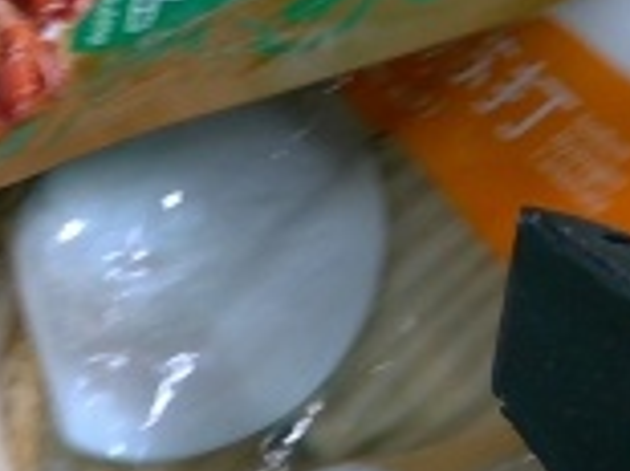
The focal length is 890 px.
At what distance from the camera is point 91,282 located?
0.173 metres

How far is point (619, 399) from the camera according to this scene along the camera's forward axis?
0.086 m

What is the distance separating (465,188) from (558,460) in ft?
0.253

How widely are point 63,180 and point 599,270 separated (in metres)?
0.125

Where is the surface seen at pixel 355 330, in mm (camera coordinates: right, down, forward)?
(6, 17, 162)

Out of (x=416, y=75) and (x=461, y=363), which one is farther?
(x=416, y=75)

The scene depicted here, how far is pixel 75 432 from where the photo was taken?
16.2cm

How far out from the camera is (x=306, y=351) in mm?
162

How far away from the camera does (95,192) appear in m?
0.179

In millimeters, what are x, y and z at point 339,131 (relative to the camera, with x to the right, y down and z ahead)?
(4, -21, 180)

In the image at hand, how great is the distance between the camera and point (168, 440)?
6.19 inches

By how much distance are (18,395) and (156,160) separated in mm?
61

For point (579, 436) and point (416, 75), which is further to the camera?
point (416, 75)

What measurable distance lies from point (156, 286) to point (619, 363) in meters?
0.100

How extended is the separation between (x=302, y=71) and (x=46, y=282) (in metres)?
0.068

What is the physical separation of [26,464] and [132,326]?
4.7 centimetres

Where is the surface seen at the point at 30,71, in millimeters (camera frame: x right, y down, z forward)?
(-73, -43, 219)

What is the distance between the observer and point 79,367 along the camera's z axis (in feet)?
0.548

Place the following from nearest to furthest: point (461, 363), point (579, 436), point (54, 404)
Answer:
point (579, 436) → point (461, 363) → point (54, 404)

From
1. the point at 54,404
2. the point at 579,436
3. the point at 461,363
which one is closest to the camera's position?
the point at 579,436

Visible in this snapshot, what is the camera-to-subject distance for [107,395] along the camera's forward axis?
0.530ft

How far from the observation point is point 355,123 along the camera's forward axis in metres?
0.179

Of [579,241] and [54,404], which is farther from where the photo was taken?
[54,404]
